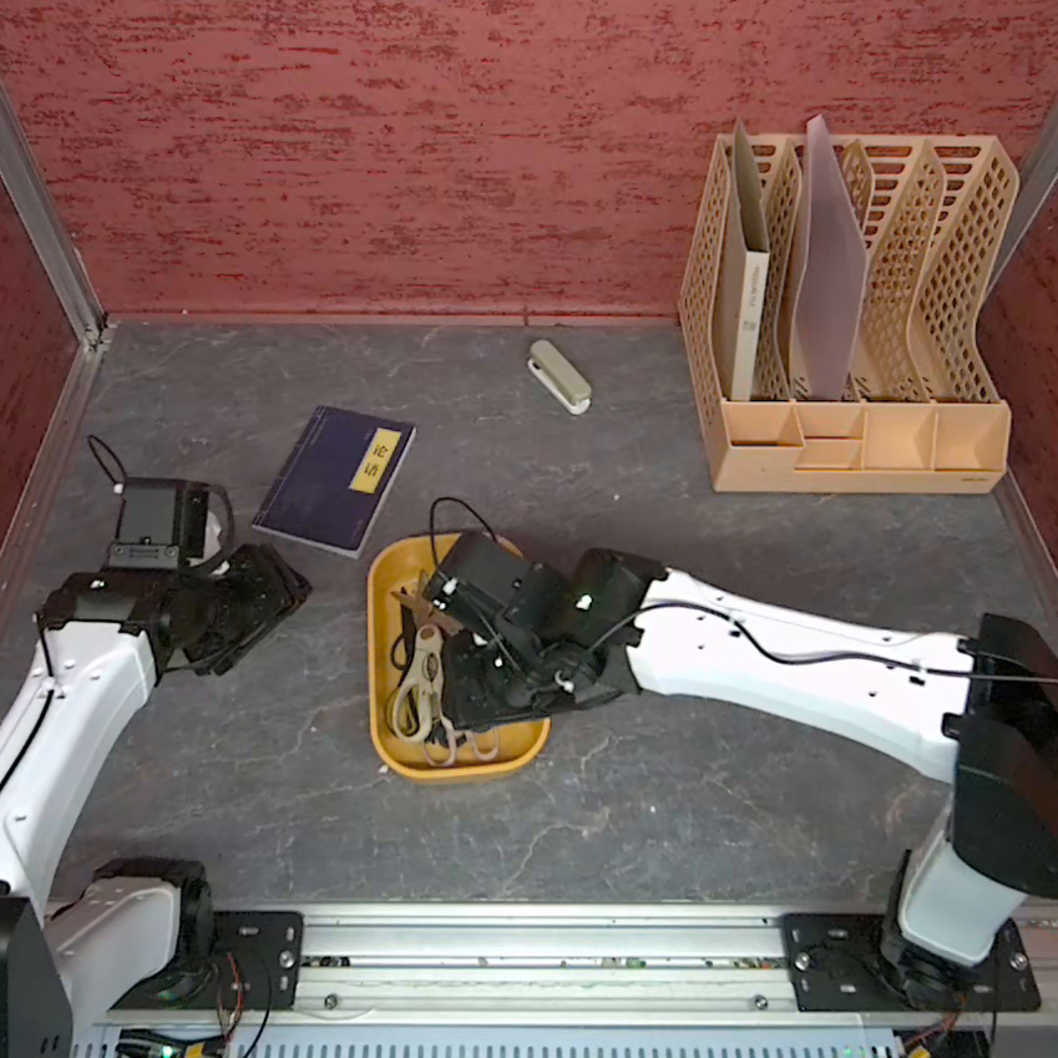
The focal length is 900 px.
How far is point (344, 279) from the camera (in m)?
1.22
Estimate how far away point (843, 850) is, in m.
0.82
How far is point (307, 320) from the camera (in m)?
1.25
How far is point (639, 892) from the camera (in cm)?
79.4
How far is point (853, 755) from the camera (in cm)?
87.2
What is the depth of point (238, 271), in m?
1.21
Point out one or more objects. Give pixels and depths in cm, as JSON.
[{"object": "beige plastic file organizer", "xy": [831, 295], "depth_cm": 107.4}, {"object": "grey folder in organizer", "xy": [831, 292], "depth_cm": 107.6}, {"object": "beige stapler", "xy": [547, 364], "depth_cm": 114.8}, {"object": "dark blue book", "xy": [328, 494], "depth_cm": 104.6}, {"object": "white book in organizer", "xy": [748, 251], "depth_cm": 88.0}]
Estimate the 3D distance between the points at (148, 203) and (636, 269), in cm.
63.1
